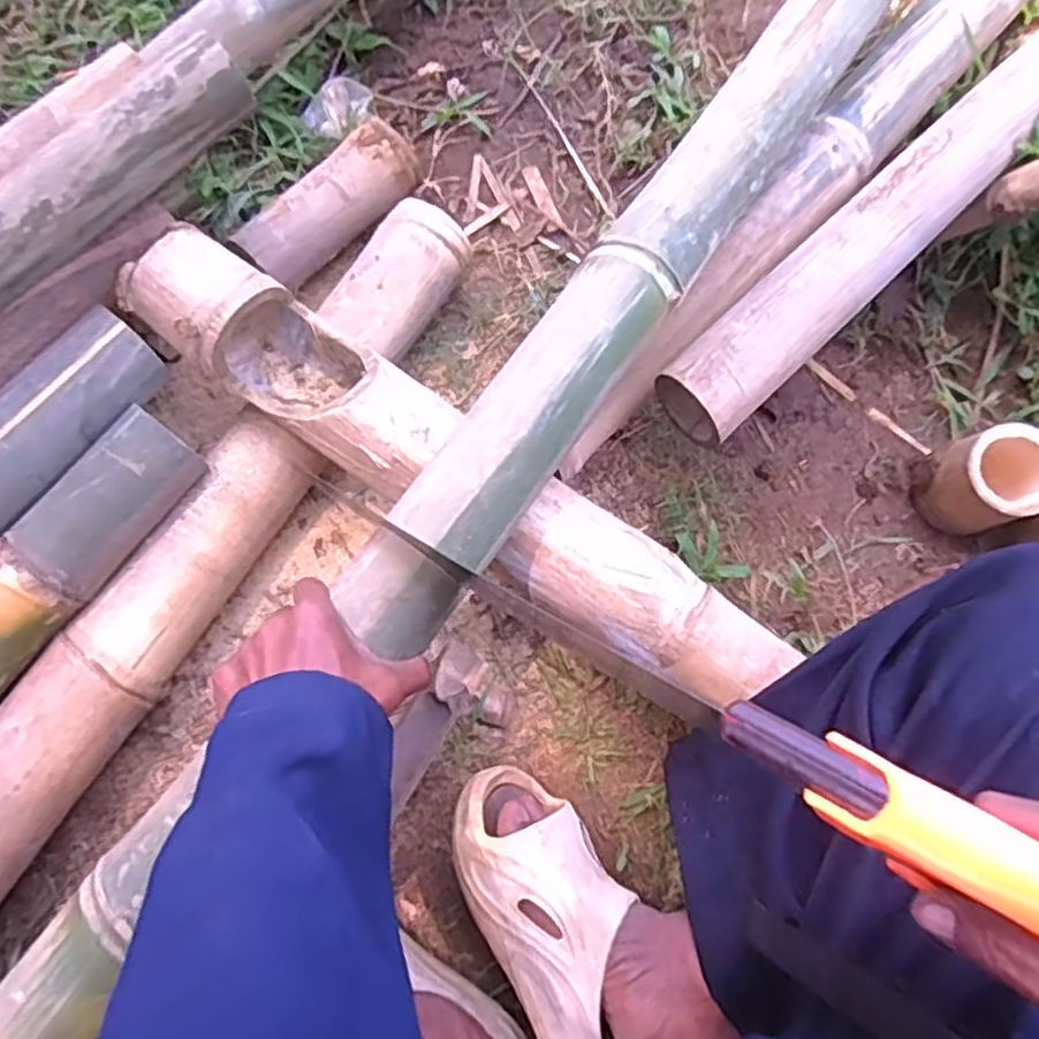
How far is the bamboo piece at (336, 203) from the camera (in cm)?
79.2
